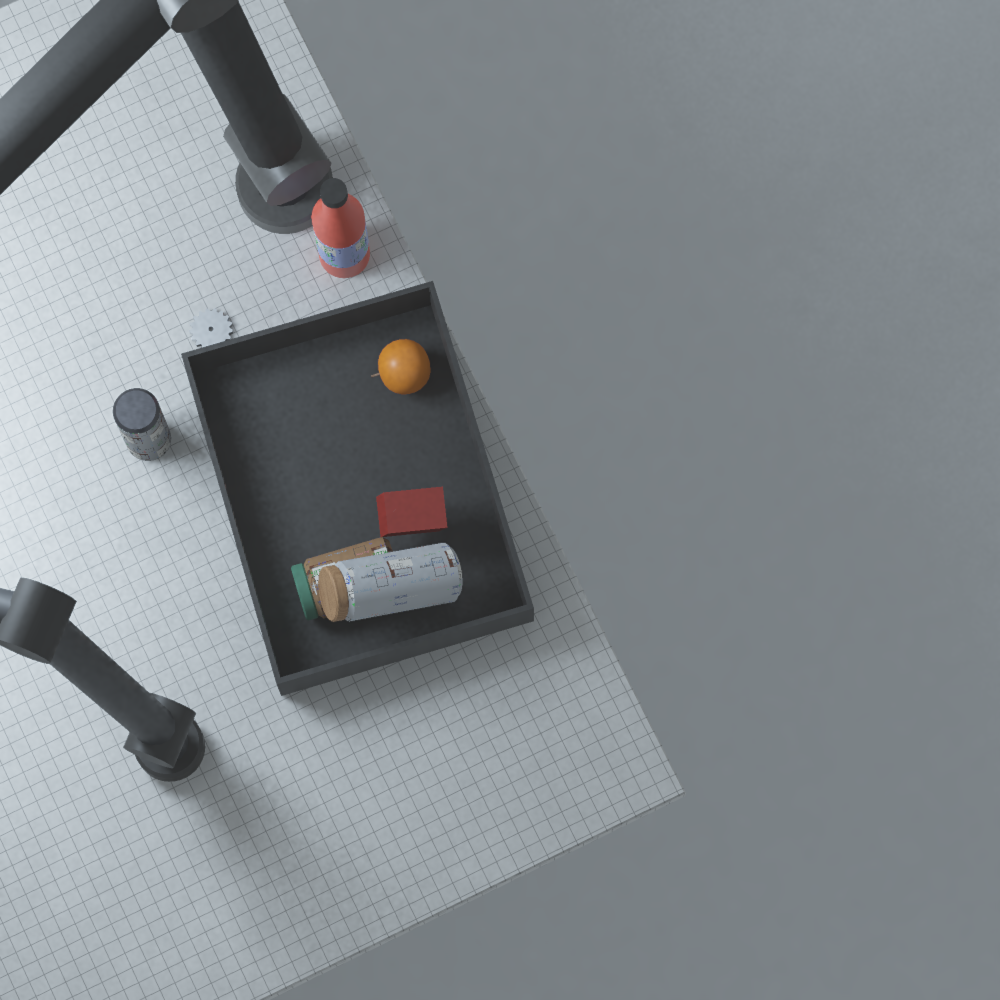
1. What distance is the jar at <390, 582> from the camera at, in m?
3.8 m.
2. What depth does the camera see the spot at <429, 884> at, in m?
3.8 m.
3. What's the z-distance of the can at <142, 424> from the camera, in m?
3.8 m.
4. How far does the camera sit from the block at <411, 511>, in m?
3.8 m.
